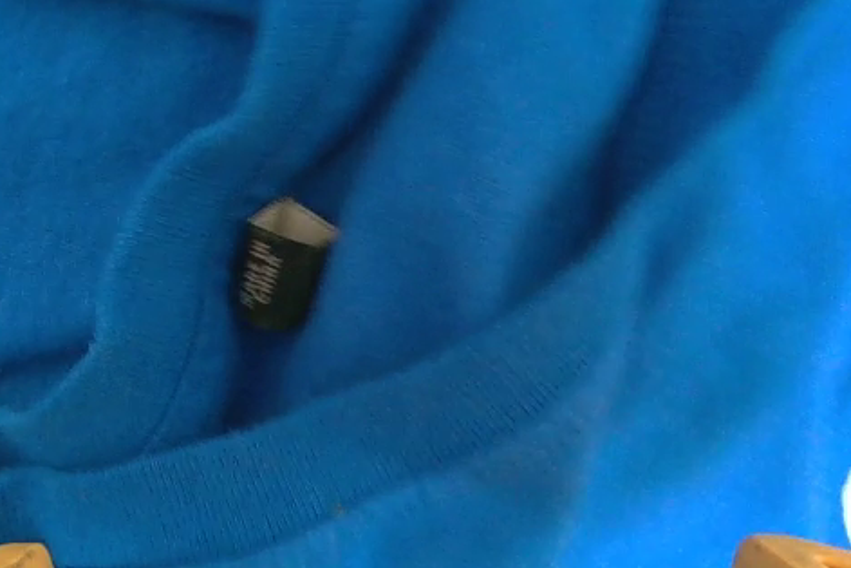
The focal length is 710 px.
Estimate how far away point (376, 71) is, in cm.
10.3
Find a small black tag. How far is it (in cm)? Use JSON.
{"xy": [279, 261], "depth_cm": 10.7}
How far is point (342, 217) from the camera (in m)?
0.108
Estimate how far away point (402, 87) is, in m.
0.106
